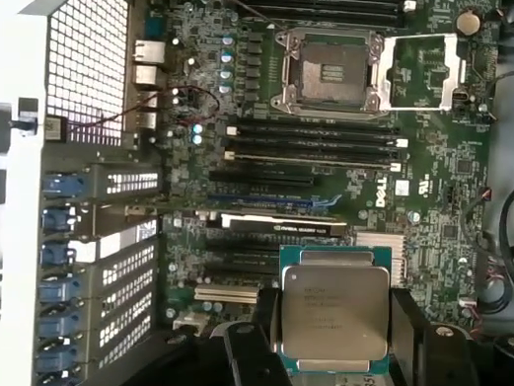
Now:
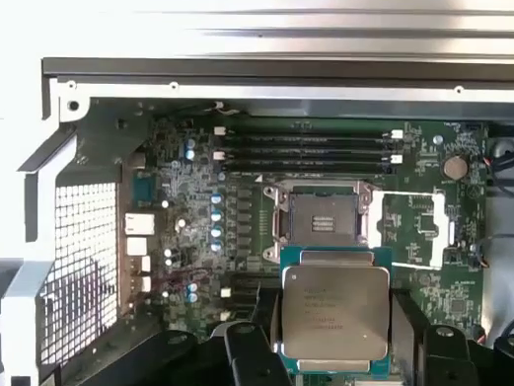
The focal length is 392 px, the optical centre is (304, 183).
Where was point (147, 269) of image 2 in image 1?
[153, 105]
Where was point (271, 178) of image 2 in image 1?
[283, 25]
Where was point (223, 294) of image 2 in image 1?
[229, 133]
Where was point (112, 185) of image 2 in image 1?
[125, 4]
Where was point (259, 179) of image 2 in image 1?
[272, 26]
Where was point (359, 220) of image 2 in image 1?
[369, 70]
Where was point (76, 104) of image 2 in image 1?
out of view
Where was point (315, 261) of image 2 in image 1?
moved
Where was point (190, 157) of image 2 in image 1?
out of view
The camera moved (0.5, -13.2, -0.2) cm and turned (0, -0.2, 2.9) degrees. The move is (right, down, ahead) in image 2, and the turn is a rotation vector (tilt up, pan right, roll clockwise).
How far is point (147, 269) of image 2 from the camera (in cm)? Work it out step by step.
In image 1: (153, 105)
Lens distortion: small
Without the rotation = (153, 105) rotated by (0, 0.2, -2.9) degrees = (151, 113)
Shift in y = 113 - 269 = -156 px
Pixels from centre = 113 - 183 = -70 px
Depth = (focal length * move down - pixels from centre * move ahead) / shift = (392 * (-13.2) - (-70) * (-0.2)) / (-156) = (-5174.4 - 14) / (-156) = -5188.4 / (-156) = 33.3 cm
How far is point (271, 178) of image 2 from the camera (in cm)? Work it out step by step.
In image 1: (283, 25)
Lens distortion: small
Without the rotation = (283, 25) rotated by (0, 0.2, -2.9) degrees = (276, 26)
Shift in y = 26 - 178 = -152 px
Pixels from centre = 26 - 183 = -157 px
Depth = (focal length * move down - pixels from centre * move ahead) / shift = (392 * (-13.2) - (-157) * (-0.2)) / (-152) = (-5174.4 - 31.4) / (-152) = -5205.8 / (-152) = 34.2 cm
